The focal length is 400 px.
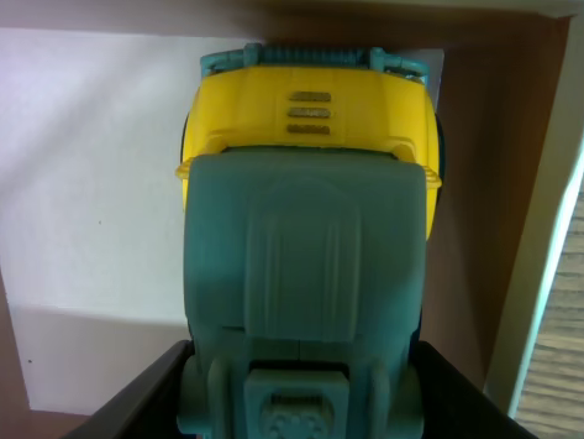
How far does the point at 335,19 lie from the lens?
9.7 centimetres

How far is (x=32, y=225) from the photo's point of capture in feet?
0.585

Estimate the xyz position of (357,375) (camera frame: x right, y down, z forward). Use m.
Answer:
(0.011, 0.026, 0.068)

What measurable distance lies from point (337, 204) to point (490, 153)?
56 millimetres

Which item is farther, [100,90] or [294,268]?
[100,90]

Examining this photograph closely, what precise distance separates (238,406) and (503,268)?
2.44 inches

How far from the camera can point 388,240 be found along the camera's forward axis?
66 millimetres

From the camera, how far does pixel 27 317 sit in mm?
194

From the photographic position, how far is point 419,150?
7.6 cm

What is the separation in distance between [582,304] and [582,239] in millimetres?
31

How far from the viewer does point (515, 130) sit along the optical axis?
3.40 inches

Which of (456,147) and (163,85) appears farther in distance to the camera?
(163,85)

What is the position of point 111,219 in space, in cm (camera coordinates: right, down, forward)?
(-7.8, 0.0, 17.4)

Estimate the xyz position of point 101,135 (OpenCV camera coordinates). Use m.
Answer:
(-0.077, -0.034, 0.162)

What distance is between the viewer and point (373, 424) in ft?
0.224

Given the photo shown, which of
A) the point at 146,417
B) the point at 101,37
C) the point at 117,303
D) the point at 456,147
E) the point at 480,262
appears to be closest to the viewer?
the point at 146,417

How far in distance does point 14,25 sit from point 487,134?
16.4 cm

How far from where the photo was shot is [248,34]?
0.426ft

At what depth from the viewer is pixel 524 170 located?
8.1 cm

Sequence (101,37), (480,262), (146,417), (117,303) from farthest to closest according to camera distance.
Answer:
1. (117,303)
2. (101,37)
3. (480,262)
4. (146,417)

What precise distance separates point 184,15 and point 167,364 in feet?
0.308

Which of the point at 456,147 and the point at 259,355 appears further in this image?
the point at 456,147

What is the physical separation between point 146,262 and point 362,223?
13.9 centimetres
